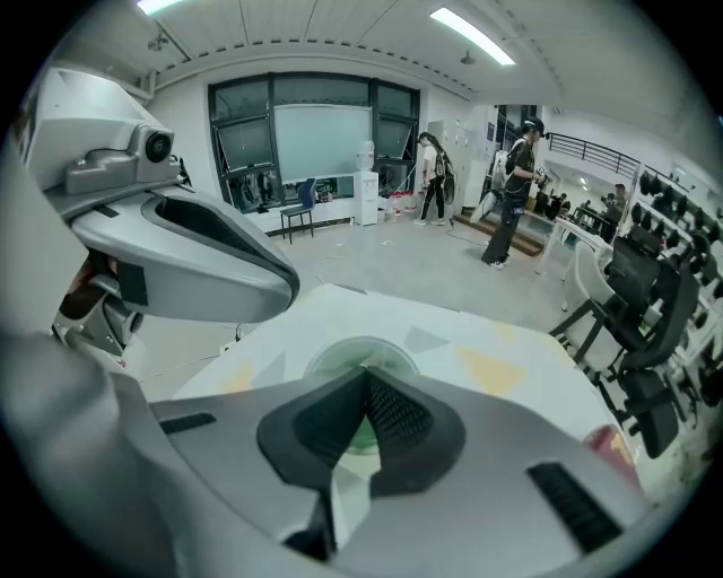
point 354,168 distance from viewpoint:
2.68 m
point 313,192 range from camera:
1.97 m
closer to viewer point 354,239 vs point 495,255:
point 495,255
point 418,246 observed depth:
2.10 m
